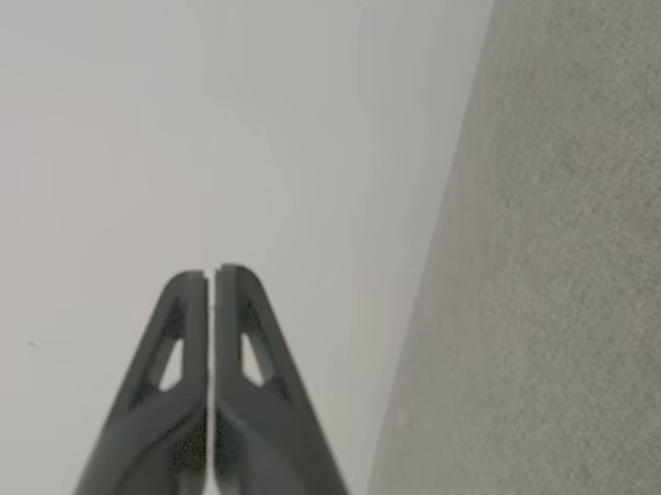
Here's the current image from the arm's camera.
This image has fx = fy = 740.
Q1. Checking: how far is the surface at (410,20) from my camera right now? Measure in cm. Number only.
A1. 57.9

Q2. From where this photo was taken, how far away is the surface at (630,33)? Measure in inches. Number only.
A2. 9.5

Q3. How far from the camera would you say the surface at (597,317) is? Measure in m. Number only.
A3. 0.255

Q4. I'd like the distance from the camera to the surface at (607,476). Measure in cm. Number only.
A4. 24.9

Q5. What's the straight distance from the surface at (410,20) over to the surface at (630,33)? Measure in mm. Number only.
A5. 357

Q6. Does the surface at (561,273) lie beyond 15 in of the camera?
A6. No.

